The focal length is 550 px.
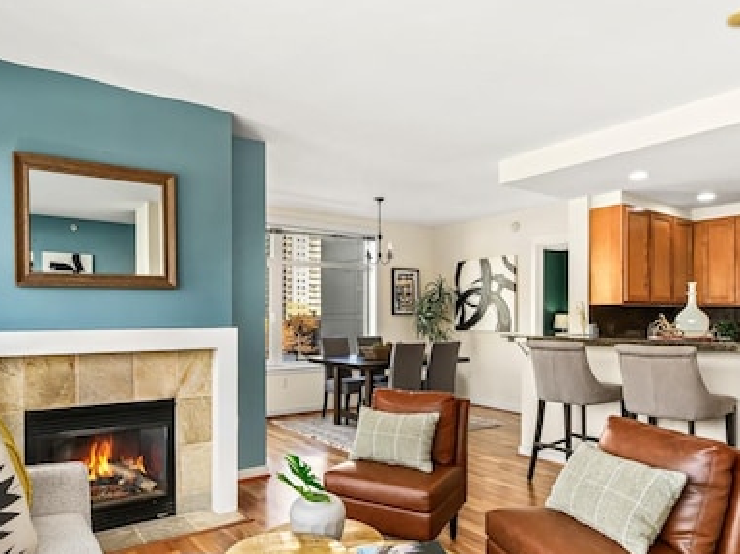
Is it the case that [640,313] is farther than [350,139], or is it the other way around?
[640,313]

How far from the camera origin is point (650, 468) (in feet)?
6.59

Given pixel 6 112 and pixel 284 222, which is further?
pixel 284 222

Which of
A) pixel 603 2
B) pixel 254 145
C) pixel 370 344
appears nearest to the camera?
pixel 603 2

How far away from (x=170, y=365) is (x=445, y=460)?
1.71m

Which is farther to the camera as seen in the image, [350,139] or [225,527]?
[350,139]

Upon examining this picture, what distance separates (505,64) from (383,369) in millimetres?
3622

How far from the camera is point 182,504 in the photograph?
3.26m

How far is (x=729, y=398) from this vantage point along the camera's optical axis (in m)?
3.49

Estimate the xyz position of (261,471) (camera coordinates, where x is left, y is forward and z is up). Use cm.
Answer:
(83, 407, -149)

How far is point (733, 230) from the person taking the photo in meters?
6.03

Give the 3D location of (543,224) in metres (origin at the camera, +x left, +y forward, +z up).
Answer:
(-2.04, 6.87, 0.60)

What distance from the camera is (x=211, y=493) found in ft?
10.9

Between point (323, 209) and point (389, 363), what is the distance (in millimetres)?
2230

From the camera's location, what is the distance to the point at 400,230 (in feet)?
26.3

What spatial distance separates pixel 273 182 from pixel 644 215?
3590 mm

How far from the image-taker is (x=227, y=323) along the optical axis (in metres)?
3.49

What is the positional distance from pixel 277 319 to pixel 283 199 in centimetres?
149

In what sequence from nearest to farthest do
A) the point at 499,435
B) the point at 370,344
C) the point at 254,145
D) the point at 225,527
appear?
the point at 225,527, the point at 254,145, the point at 499,435, the point at 370,344

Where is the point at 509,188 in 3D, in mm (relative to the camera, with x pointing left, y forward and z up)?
(-1313, 5536, 841)

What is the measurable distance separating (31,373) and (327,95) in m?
2.28

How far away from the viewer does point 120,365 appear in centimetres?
308

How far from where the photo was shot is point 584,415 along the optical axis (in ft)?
13.3
